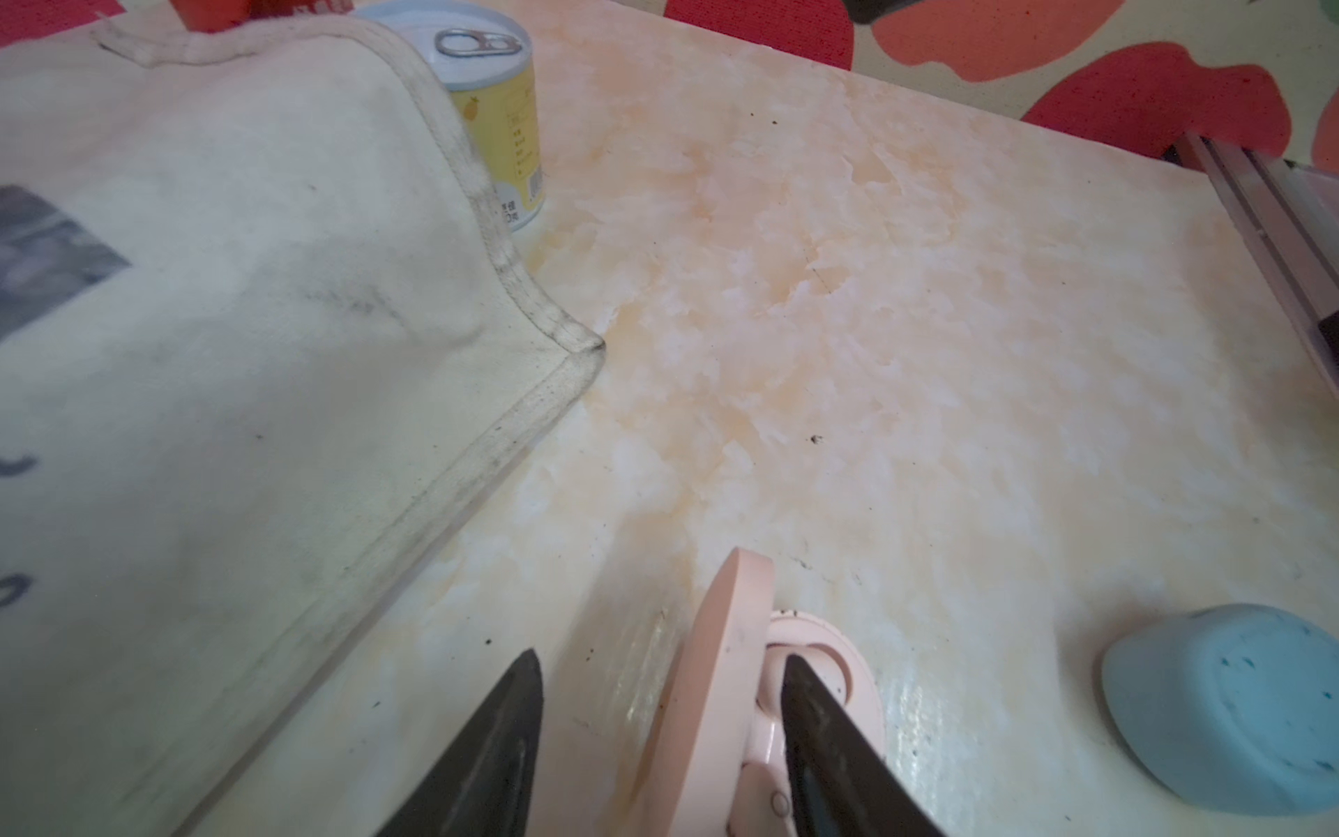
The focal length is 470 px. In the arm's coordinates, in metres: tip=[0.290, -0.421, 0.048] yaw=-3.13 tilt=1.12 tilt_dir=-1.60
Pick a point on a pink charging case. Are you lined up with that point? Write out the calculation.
Pink charging case: at (723, 695)
Where the gripper would land if lowered vertically: (649, 699)
Offset right in the picture: about 0.009 m
Offset up in the picture: about -0.005 m
Picture right, in the arm's axes = (cos(yaw), sin(yaw)) = (cos(-3.13), sin(-3.13)) = (-1.000, -0.012)
Picture up, in the arm's axes = (-sin(yaw), cos(yaw)) = (0.012, -1.000)
Move = offset right * picture right + offset up * picture up = 0.009 * (-1.000, -0.012) + (-0.005) * (0.012, -1.000) = (-0.009, 0.005) m
Target = tip + move = (0.290, -0.421) + (-0.009, 0.005) = (0.281, -0.416) m
Length of the move = sqrt((-0.009)^2 + 0.005^2) = 0.010 m
Lined up (within 0.02 m)? 0.010 < 0.02, so yes
